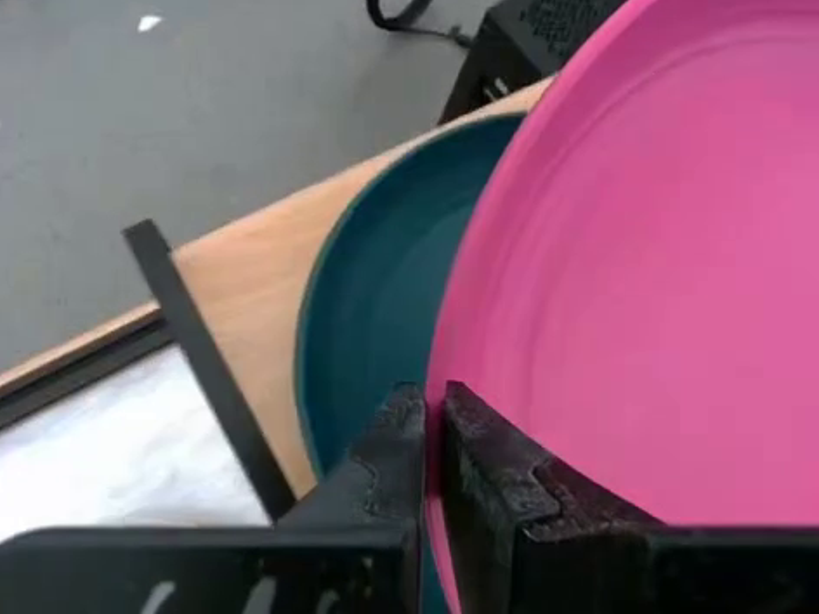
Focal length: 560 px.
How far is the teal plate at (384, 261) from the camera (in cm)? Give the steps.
True span ≈ 11.8 cm
Edges: (315, 467), (439, 135)
Span in the image = √((439 − 315)² + (467 − 135)²) = 354 px
Distance from the camera = focal length × true span / span in the image = 560 × 11.8 / 354 = 18.7 cm
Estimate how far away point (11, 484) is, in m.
0.33
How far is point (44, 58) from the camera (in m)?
1.18
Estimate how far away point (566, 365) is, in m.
0.12
